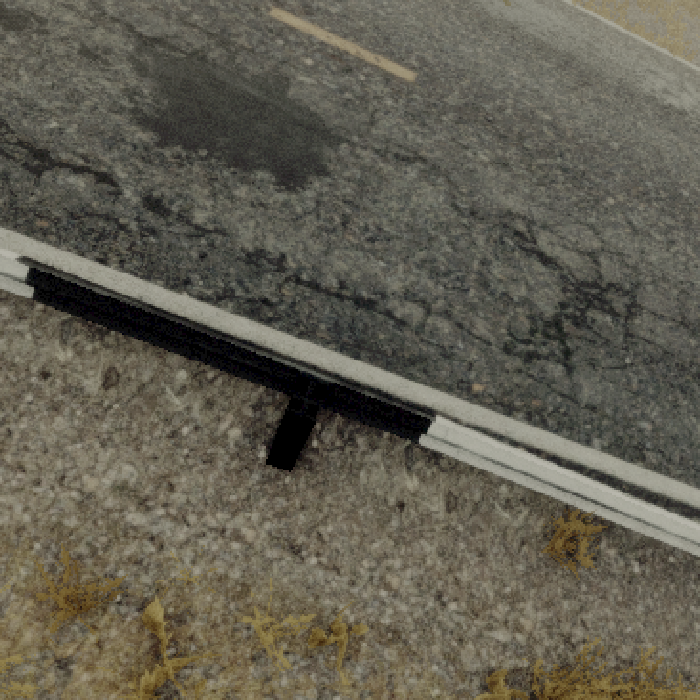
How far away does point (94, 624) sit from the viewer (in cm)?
335

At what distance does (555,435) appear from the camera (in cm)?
473

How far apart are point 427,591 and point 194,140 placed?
4.02 m

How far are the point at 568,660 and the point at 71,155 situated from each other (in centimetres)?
513

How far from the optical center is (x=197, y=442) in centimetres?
413

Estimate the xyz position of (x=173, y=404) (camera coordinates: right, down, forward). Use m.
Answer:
(-1.18, 0.40, 4.24)

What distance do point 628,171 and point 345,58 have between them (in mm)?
3256

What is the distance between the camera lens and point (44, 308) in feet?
14.4

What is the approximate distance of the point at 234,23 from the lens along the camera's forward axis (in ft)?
21.0

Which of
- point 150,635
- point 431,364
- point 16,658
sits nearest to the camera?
point 16,658

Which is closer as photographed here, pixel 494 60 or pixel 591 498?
pixel 591 498

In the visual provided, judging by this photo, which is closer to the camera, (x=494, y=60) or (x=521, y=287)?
(x=521, y=287)

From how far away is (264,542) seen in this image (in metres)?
3.84

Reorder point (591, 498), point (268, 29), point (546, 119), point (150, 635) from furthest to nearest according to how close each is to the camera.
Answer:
point (546, 119)
point (268, 29)
point (591, 498)
point (150, 635)

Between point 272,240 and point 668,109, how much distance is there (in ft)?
19.7

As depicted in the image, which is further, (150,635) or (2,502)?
(2,502)

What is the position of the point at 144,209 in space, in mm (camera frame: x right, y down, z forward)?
(-1495, -986, 4914)

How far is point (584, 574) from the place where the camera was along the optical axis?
424cm

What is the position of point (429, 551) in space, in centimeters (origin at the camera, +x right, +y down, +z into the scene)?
(56, 142, 406)

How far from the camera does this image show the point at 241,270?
190 inches

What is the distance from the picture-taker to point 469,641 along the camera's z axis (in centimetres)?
376

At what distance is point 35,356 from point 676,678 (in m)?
4.96

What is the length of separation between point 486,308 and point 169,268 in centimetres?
253
